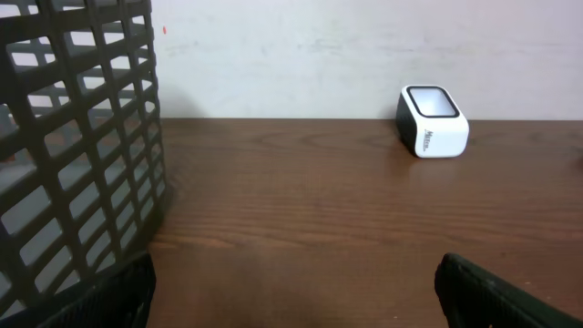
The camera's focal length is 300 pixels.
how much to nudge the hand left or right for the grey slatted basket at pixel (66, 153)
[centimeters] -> left: 13.2 cm
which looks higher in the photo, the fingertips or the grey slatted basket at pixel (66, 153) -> the grey slatted basket at pixel (66, 153)
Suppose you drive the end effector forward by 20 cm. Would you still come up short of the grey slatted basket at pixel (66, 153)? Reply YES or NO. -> NO
